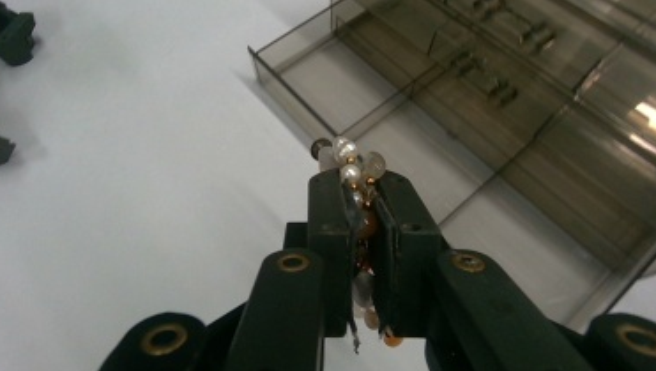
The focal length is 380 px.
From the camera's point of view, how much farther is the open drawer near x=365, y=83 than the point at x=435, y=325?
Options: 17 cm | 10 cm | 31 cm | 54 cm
17 cm
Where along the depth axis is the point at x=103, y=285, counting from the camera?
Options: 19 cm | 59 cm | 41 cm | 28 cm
19 cm
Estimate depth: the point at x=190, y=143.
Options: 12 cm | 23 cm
23 cm
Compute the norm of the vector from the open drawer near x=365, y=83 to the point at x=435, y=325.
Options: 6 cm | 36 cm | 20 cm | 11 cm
20 cm
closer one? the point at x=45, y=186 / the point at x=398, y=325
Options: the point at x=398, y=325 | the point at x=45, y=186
the point at x=398, y=325
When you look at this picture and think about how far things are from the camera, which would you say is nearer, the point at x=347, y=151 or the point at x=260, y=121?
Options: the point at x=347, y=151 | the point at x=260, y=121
the point at x=347, y=151
